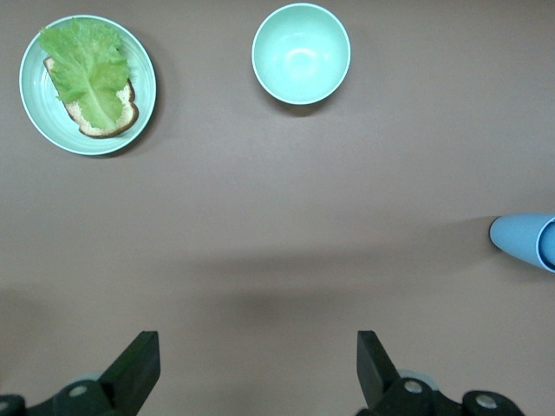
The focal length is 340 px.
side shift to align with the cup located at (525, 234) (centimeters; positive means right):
34
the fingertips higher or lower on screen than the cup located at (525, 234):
lower
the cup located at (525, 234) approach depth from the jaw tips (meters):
0.28
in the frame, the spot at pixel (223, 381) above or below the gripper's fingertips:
below
